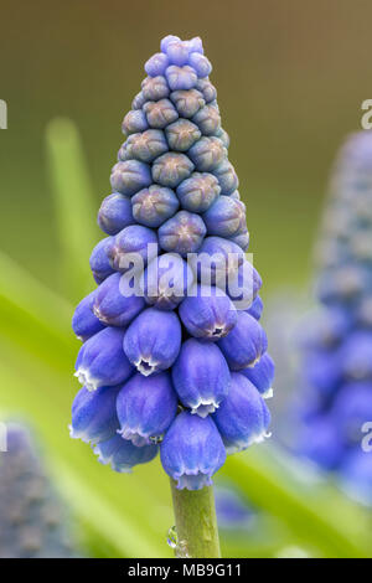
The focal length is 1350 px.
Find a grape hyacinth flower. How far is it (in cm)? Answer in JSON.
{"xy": [171, 293], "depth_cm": 9.8}
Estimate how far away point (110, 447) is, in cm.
10.5
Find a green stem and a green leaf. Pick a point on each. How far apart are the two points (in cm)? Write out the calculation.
Green stem: pixel (196, 522), depth: about 9.7 cm
Green leaf: pixel (71, 205), depth: about 17.0 cm
Offset in the image plane: about 3.1 cm
Depth offset = 17.0 - 9.7 = 7.3 cm
Total distance = sqrt(offset in the image plane^2 + depth offset^2) = sqrt(3.1^2 + 7.3^2) = 7.9 cm
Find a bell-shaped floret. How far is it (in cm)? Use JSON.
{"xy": [242, 416], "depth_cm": 10.1}
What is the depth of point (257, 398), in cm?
10.1
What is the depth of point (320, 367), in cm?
17.0
